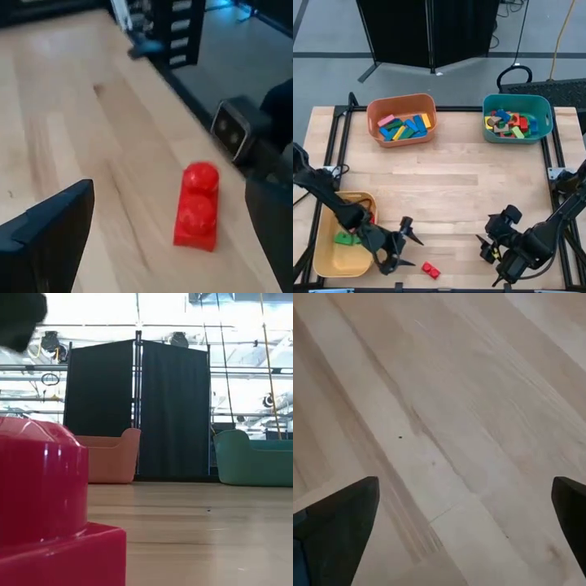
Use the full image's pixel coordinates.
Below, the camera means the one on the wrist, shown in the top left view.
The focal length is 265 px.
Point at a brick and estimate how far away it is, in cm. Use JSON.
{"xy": [198, 206], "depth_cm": 18.4}
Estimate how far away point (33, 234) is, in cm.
6.4
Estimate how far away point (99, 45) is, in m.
0.427
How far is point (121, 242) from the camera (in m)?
0.208
